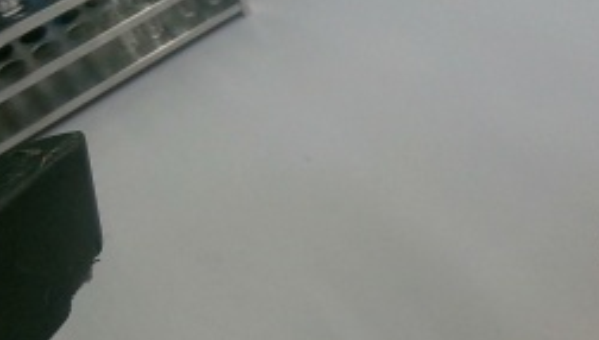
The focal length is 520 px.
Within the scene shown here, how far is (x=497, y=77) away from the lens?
11.56 inches

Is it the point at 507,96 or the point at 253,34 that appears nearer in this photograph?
the point at 507,96

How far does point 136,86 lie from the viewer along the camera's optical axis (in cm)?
34.4

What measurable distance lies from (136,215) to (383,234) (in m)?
0.13

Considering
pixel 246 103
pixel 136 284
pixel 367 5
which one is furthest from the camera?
pixel 367 5

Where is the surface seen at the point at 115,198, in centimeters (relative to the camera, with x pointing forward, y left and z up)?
(28.7, 10.1, -1.6)

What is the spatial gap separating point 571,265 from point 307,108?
161 mm

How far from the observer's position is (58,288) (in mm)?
74

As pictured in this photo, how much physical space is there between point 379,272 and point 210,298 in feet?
0.26

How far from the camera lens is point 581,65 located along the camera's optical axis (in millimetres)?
287

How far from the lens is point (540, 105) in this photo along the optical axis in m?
0.27

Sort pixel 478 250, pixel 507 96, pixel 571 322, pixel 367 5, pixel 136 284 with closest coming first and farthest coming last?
pixel 571 322, pixel 478 250, pixel 136 284, pixel 507 96, pixel 367 5

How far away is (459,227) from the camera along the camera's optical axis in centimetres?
23.8

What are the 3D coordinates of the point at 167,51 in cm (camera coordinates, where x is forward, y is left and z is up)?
(35.2, 9.0, 8.1)

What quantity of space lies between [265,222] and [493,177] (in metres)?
0.12

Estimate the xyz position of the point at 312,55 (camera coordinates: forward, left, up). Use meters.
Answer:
(0.333, -0.009, 0.074)

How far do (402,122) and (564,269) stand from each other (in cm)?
11.2

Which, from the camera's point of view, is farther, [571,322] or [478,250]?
[478,250]

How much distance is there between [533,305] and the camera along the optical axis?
21.0cm

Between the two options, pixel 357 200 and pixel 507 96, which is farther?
pixel 507 96

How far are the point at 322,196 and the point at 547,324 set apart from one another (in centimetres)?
11.6

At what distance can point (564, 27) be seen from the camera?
31.0 centimetres

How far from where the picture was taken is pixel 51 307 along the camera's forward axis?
72 mm
